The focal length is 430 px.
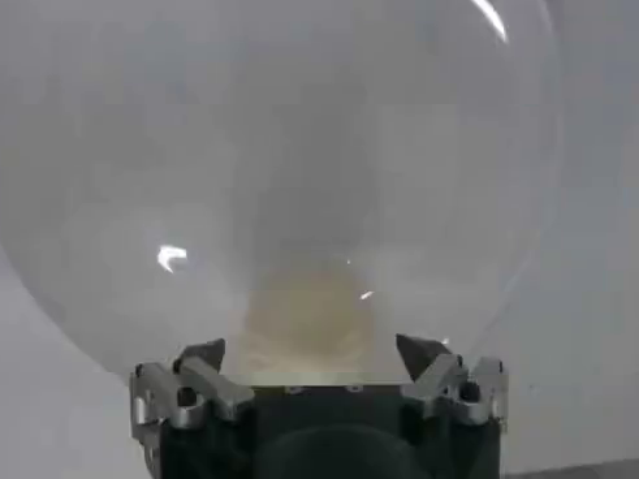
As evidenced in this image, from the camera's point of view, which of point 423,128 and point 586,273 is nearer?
point 423,128

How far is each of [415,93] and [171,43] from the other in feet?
0.450

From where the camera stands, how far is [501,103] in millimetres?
254

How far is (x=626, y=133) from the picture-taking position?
289 millimetres

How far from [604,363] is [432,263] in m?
0.179

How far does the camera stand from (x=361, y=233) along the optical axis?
0.264 m

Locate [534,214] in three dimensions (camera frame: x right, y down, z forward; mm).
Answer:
(133, -16, 272)

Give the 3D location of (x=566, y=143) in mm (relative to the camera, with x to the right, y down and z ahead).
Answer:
(158, -61, 282)

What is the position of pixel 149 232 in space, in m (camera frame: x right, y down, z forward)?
(-0.099, -0.004, 0.240)

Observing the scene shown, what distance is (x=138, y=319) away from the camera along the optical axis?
24.9 cm

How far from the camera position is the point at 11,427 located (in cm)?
25.8

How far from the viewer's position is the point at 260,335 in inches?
10.54

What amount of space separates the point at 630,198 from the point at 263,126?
0.836 feet

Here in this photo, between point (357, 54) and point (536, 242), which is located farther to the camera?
point (536, 242)

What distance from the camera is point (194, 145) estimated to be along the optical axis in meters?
0.233

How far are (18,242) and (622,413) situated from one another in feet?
1.482

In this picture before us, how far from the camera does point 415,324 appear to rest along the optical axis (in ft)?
0.941

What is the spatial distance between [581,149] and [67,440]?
0.388m

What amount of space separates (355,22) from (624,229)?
23.5 centimetres

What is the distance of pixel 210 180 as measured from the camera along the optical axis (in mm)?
240

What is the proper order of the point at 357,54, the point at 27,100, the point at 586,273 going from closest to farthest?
the point at 27,100
the point at 357,54
the point at 586,273

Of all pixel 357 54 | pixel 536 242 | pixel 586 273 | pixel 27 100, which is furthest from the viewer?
pixel 586 273

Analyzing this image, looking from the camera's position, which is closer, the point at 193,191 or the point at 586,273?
the point at 193,191
